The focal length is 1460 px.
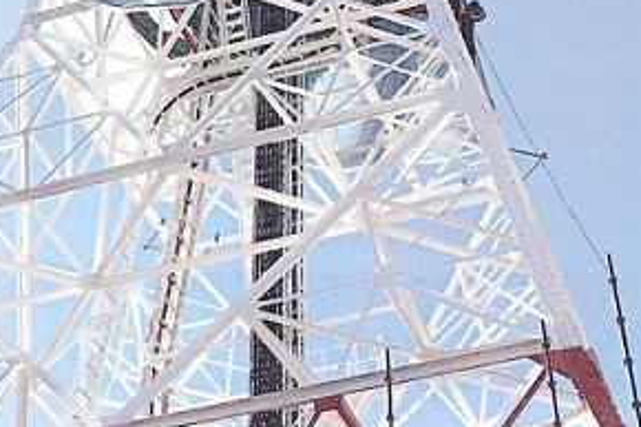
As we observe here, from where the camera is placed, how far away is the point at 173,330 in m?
19.2

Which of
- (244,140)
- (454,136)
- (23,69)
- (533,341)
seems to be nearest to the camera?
(533,341)

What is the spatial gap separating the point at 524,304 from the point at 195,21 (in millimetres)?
6325

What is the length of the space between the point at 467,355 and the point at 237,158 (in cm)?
815

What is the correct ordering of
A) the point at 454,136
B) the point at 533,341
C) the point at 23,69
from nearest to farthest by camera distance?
the point at 533,341 < the point at 23,69 < the point at 454,136

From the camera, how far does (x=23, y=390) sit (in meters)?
14.6

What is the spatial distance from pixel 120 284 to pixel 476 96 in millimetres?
4531

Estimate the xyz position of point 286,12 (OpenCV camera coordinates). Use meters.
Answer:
(-0.47, -2.77, 19.92)

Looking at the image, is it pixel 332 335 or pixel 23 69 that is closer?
pixel 332 335

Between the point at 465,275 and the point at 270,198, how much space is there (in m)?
5.36

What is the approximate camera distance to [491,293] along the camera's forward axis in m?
18.2

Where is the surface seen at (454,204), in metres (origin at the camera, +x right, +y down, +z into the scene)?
(1.29, -0.09, 14.07)

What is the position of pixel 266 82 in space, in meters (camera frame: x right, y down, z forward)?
(-0.62, -1.49, 16.56)

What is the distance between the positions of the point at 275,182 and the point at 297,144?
3.03ft

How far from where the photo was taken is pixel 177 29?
19606 millimetres

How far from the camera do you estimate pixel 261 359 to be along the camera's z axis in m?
17.0

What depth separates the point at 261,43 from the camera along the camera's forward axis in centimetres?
1840

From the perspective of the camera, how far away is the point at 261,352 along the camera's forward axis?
1705 centimetres

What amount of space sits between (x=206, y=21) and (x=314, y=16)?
4.64 meters

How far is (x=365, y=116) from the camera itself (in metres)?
14.6

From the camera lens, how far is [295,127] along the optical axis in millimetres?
14765

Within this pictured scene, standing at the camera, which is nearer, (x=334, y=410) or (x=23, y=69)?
(x=334, y=410)

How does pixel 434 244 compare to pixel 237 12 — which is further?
pixel 237 12
